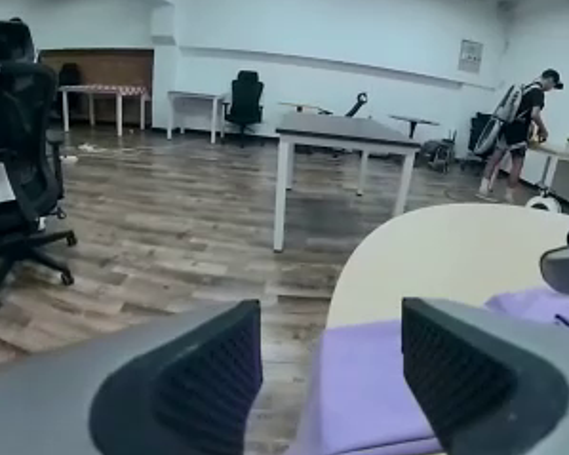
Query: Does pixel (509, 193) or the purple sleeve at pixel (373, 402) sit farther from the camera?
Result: pixel (509, 193)
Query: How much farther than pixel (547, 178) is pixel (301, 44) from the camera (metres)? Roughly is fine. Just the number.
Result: 1.6
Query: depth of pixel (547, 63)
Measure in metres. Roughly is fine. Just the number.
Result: 2.6
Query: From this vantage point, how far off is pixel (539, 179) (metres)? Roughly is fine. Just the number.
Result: 3.1
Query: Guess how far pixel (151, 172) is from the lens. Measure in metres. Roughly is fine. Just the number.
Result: 2.8
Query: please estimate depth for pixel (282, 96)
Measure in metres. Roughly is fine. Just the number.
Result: 4.3
